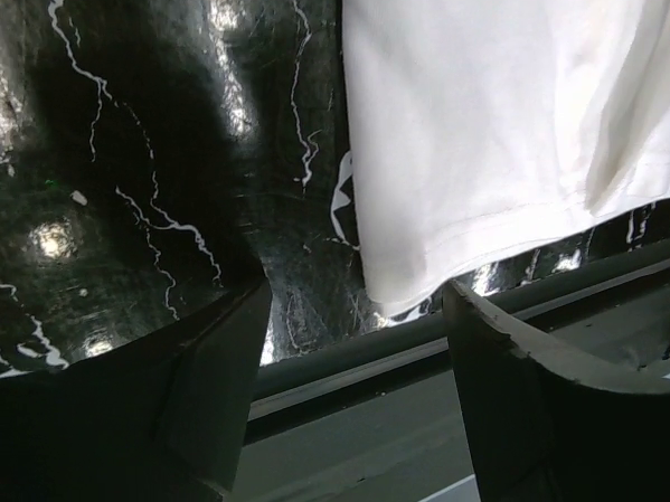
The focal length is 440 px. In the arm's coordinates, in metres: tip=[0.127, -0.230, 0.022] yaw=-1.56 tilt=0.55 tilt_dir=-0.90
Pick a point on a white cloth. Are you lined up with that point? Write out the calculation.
White cloth: at (532, 102)
Where the gripper would land: (334, 267)
Offset right in the picture ≈ 0.077 m
Offset up in the picture ≈ 0.056 m
Picture right, in the arm's axes = (cos(yaw), sin(yaw)) = (cos(-1.56), sin(-1.56)) = (0.011, -1.000)
Picture up, in the arm's axes = (-sin(yaw), cos(yaw)) = (1.000, 0.011)
Move = offset right × picture right + offset up × picture up = 0.077 × (0.011, -1.000) + 0.056 × (1.000, 0.011) = (0.057, -0.076) m
Target = tip + move = (0.127, -0.230) + (0.057, -0.076) = (0.184, -0.306) m
Length of the move = √(0.057² + (-0.076)²) = 0.095 m
Lined up (within 0.02 m)? 0.095 ≥ 0.02, so no
